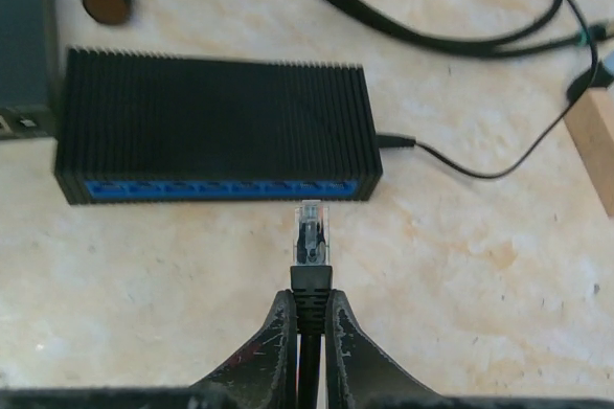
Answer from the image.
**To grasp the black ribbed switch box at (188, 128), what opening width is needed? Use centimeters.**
6.7 centimeters

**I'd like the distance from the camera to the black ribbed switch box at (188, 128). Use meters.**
0.198 meters

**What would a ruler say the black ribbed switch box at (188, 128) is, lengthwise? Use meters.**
0.138 meters

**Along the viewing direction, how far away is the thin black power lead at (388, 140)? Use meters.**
0.232 meters

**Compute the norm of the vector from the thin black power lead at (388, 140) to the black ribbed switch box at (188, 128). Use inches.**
3.9 inches

